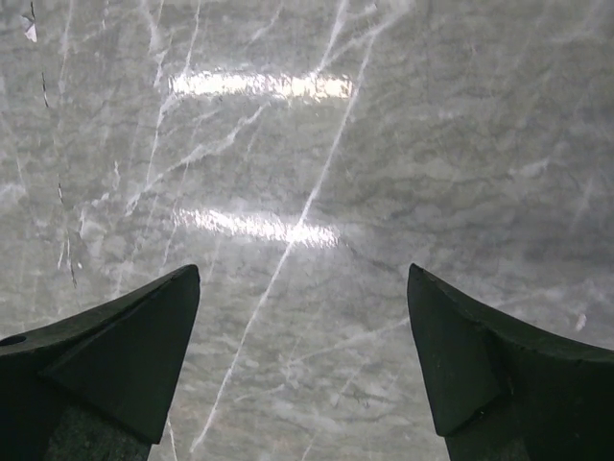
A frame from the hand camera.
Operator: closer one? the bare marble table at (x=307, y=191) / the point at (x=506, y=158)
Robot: the point at (x=506, y=158)
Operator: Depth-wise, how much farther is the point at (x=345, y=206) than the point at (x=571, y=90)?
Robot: 4.5 cm
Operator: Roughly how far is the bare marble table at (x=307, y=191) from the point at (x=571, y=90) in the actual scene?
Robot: 13.5 cm
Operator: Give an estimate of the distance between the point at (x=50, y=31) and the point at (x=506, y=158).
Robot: 27.9 cm
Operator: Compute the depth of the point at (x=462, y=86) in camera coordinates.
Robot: 17.8 cm
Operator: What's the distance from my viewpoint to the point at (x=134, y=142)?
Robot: 24.0 cm
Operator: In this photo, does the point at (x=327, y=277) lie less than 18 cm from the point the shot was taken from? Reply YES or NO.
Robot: NO
